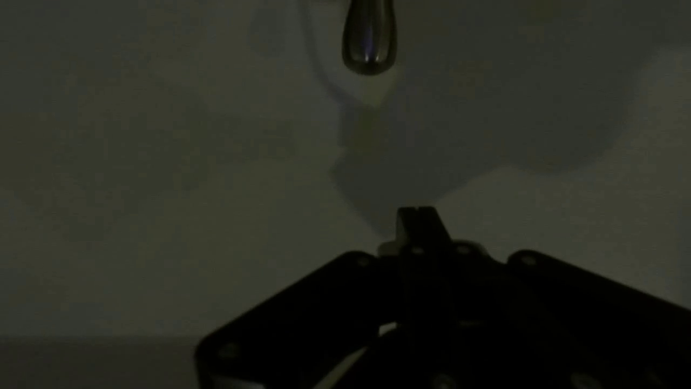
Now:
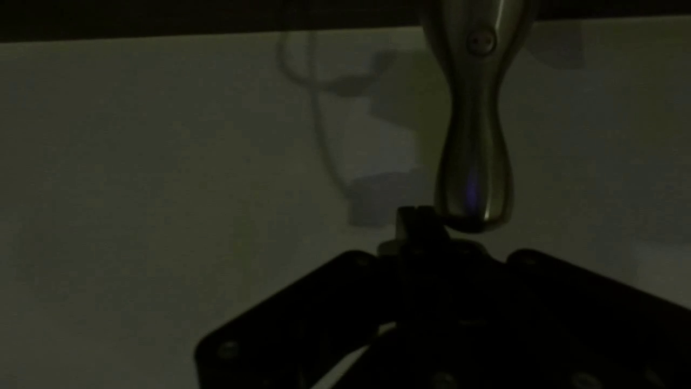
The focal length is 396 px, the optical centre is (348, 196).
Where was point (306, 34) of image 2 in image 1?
out of view
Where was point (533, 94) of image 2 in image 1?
out of view
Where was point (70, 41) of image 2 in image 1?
out of view
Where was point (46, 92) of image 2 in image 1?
out of view
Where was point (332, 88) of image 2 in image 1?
out of view
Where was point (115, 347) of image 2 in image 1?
[102, 216]
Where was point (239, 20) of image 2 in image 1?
out of view
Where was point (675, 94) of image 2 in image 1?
out of view
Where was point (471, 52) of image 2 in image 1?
out of view
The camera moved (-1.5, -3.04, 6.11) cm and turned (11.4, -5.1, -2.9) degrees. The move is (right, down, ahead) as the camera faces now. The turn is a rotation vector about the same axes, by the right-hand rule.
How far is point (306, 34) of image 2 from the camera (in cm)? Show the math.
In image 1: out of view, so can't triangulate
Depth ≈ 29.3 cm
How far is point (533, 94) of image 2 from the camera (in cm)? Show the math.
In image 1: out of view, so can't triangulate
Depth ≈ 26.8 cm
